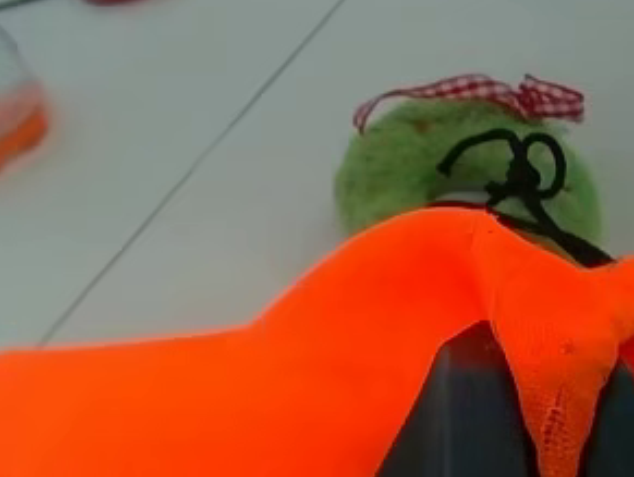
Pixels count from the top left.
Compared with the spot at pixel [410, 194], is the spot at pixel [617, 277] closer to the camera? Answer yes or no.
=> yes
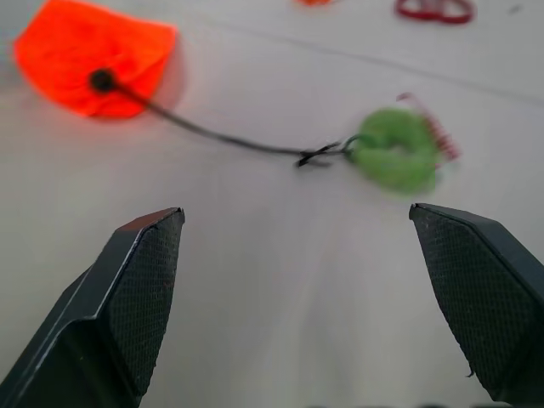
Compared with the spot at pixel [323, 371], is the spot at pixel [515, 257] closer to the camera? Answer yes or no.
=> yes
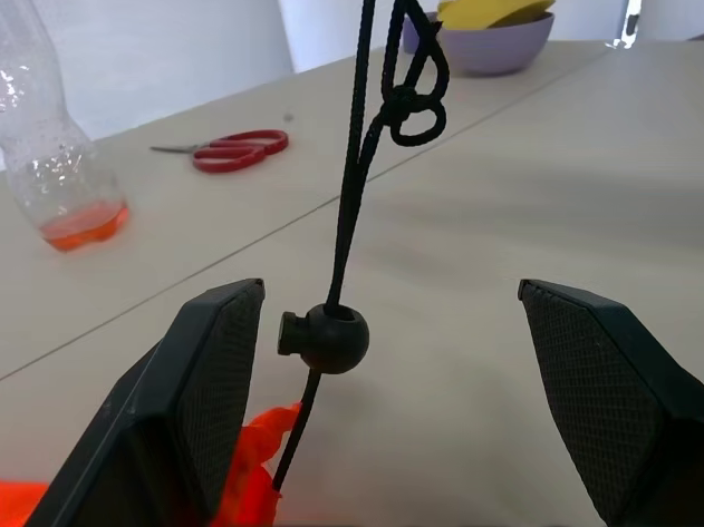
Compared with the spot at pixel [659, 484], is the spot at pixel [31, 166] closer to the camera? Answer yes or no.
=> no
